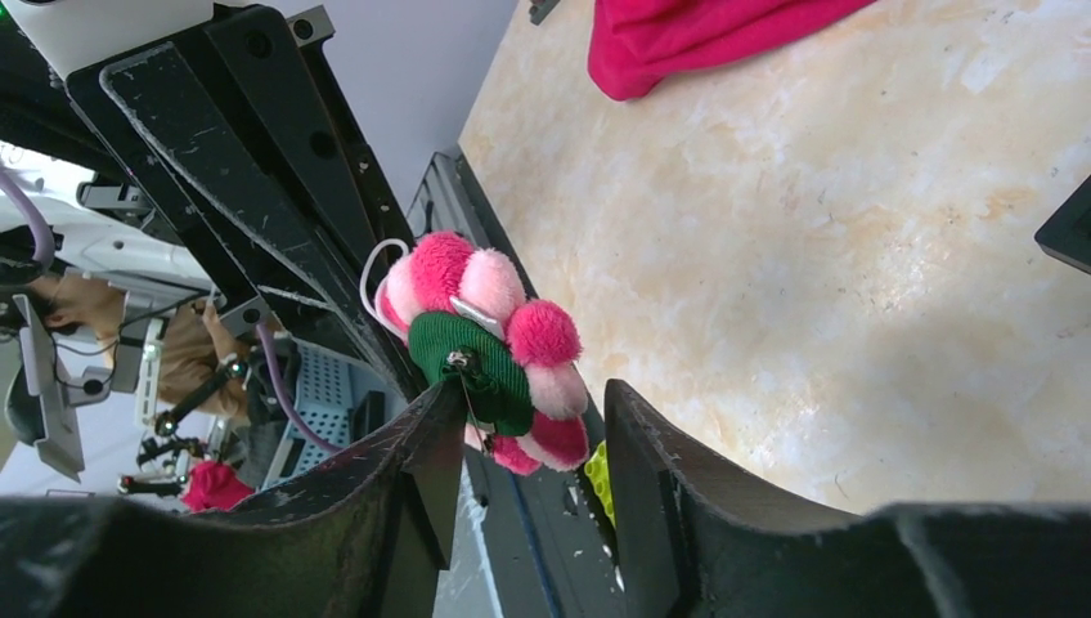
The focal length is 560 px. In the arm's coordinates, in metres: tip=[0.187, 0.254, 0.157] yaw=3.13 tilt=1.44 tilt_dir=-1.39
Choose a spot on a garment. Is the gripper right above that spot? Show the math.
Garment: pixel (656, 37)
Spot straight below the gripper: (837, 458)
Offset right in the image: about -0.030 m
Offset up in the image: about 0.259 m
Image right, in the arm's axes = (cos(yaw), sin(yaw)) = (cos(3.13), sin(3.13)) = (-1.000, 0.012)
Image up, in the arm's axes = (-sin(yaw), cos(yaw)) = (-0.012, -1.000)
Move = offset right * image right + offset up * image up = -0.030 * (-1.000, 0.012) + 0.259 * (-0.012, -1.000) = (0.027, -0.259) m
New position = tip + move = (0.187, 0.254) + (0.027, -0.259) = (0.214, -0.005) m
Distance to move = sqrt(0.027^2 + (-0.259)^2) = 0.260 m
Lined up (within 0.02 m)? 0.260 >= 0.02, so no
